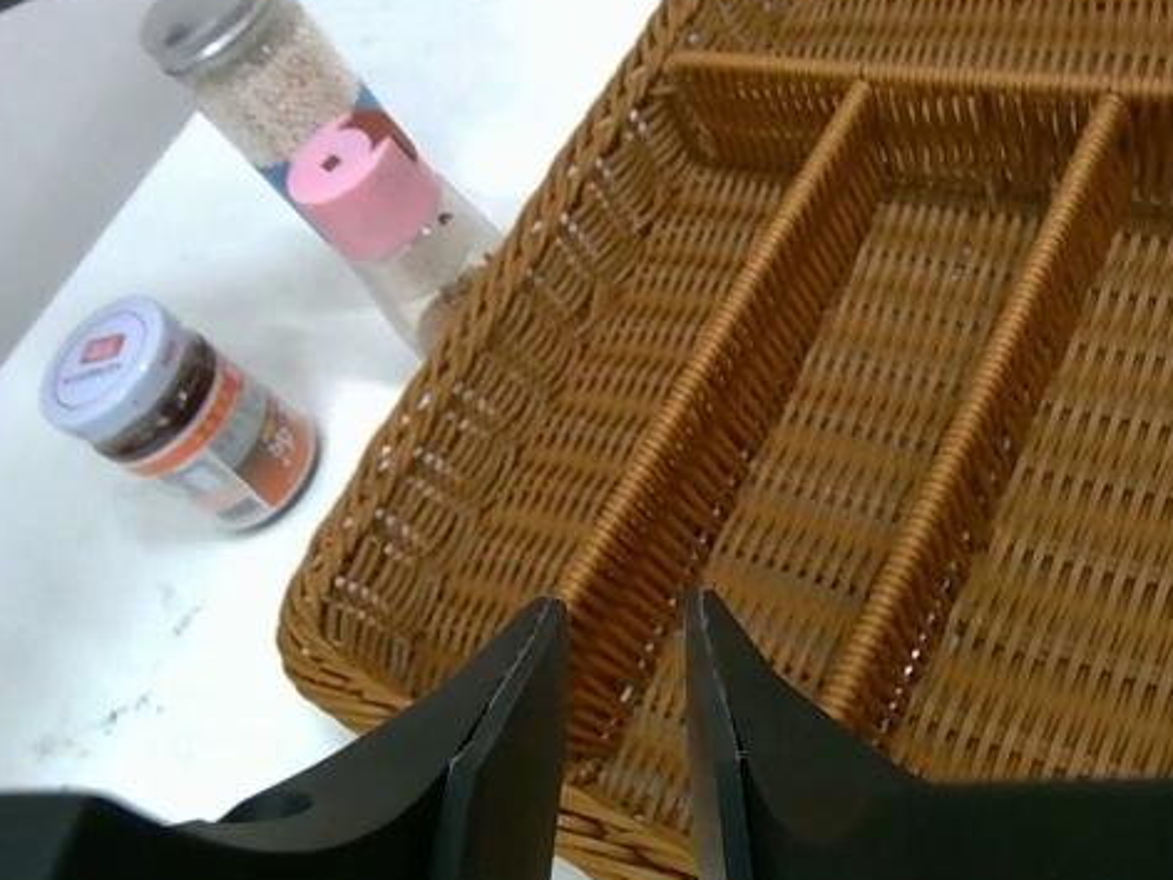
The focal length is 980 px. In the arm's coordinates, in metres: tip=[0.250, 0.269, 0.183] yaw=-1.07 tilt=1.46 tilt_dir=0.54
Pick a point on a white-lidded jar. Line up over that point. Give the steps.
White-lidded jar: at (137, 386)
Where the gripper would land: (859, 841)
Offset right in the image ≈ -0.230 m
Offset up in the image ≈ 0.167 m
Image right, in the arm's axes = (cos(yaw), sin(yaw)) = (cos(-1.07), sin(-1.07)) = (0.480, -0.877)
Image up, in the arm's axes = (-sin(yaw), cos(yaw)) = (0.877, 0.480)
Move = offset right × image right + offset up × image up = -0.230 × (0.480, -0.877) + 0.167 × (0.877, 0.480) = (0.036, 0.282) m
Target = tip + move = (0.250, 0.269) + (0.036, 0.282) = (0.286, 0.551) m
Length of the move = √(0.036² + 0.282²) = 0.284 m
Lined up to begin with (within 0.02 m)? 0.284 ≥ 0.02, so no
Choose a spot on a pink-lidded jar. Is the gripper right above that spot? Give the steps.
Pink-lidded jar: at (369, 192)
Where the gripper would land: (859, 841)
Offset right in the image ≈ -0.126 m
Offset up in the image ≈ 0.215 m
Image right, in the arm's axes = (cos(yaw), sin(yaw)) = (cos(-1.07), sin(-1.07)) = (0.480, -0.877)
Image up, in the arm's axes = (-sin(yaw), cos(yaw)) = (0.877, 0.480)
Move = offset right × image right + offset up × image up = -0.126 × (0.480, -0.877) + 0.215 × (0.877, 0.480) = (0.128, 0.214) m
Target = tip + move = (0.250, 0.269) + (0.128, 0.214) = (0.378, 0.483) m
Length of the move = √(0.128² + 0.214²) = 0.249 m
Lined up (within 0.02 m)? 0.249 ≥ 0.02, so no
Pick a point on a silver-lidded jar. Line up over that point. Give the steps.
Silver-lidded jar: at (224, 31)
Where the gripper would land: (859, 841)
Offset right in the image ≈ -0.167 m
Offset up in the image ≈ 0.272 m
Image right, in the arm's axes = (cos(yaw), sin(yaw)) = (cos(-1.07), sin(-1.07)) = (0.480, -0.877)
Image up, in the arm's axes = (-sin(yaw), cos(yaw)) = (0.877, 0.480)
Move = offset right × image right + offset up × image up = -0.167 × (0.480, -0.877) + 0.272 × (0.877, 0.480) = (0.158, 0.277) m
Target = tip + move = (0.250, 0.269) + (0.158, 0.277) = (0.408, 0.546) m
Length of the move = √(0.158² + 0.277²) = 0.319 m
Lined up to begin with (within 0.02 m)? 0.319 ≥ 0.02, so no
